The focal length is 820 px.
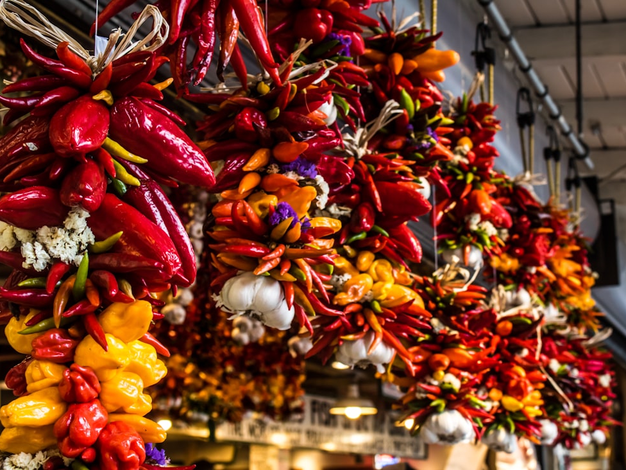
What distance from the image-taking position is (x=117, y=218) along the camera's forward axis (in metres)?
0.98

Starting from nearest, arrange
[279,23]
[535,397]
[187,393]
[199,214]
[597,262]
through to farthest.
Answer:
[279,23] < [535,397] < [199,214] < [187,393] < [597,262]

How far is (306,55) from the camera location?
5.38 ft

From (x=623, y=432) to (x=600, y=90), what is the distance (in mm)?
4387

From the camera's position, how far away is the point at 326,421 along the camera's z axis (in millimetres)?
5449

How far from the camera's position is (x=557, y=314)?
3.22m

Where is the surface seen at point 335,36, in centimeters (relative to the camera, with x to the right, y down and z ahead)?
(4, -40, 164)

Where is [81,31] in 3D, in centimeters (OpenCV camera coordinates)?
(-48, -42, 171)

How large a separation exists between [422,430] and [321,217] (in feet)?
2.92

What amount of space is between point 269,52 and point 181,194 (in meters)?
1.48

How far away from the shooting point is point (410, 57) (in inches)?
76.3

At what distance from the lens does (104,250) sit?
979 millimetres

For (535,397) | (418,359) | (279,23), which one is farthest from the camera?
(535,397)

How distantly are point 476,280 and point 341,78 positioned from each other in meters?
2.35

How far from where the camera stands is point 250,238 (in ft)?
4.36

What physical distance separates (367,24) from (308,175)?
0.50 metres

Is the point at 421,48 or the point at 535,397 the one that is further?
the point at 535,397

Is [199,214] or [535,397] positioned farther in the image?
[199,214]

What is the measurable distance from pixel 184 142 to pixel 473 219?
4.85 feet

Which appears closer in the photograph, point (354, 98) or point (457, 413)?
point (354, 98)

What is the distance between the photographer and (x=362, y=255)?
166 centimetres

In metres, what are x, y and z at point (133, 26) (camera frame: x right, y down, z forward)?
(-0.22, -0.26, 1.01)

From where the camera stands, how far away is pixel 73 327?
37.7 inches
